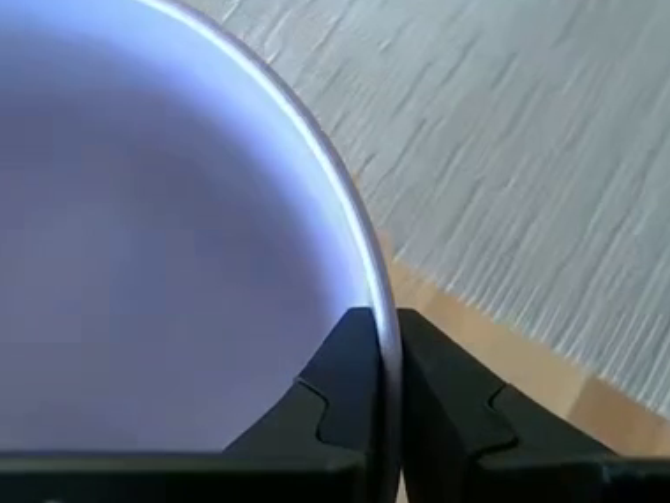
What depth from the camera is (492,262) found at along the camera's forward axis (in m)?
0.24

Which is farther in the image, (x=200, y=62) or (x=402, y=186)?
(x=402, y=186)

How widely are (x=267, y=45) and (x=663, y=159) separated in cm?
18.7

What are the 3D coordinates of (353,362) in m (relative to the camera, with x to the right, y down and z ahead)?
(0.003, 0.016, 0.081)

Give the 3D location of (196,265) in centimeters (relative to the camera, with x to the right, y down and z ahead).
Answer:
(-3.2, 0.3, 13.2)

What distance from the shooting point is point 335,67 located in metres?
0.27

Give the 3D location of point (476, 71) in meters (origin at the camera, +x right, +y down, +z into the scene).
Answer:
(0.065, -0.082, 0.260)

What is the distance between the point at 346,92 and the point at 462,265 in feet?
0.31

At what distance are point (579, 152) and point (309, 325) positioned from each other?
0.18 m

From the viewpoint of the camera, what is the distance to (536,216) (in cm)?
24.5

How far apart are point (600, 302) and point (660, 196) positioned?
0.05 metres

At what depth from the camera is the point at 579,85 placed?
0.834ft

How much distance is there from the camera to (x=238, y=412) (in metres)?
0.13

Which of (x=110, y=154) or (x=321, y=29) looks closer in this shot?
(x=110, y=154)

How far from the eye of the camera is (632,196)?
0.24 metres

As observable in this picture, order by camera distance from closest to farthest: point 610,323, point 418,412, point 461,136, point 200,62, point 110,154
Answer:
point 418,412, point 200,62, point 110,154, point 610,323, point 461,136

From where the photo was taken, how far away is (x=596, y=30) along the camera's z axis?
0.26 meters

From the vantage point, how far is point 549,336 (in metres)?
0.24

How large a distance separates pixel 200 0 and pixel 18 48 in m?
0.18

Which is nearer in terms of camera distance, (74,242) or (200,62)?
(200,62)

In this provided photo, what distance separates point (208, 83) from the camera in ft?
0.36

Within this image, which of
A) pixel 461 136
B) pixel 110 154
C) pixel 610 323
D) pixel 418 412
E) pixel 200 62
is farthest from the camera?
pixel 461 136
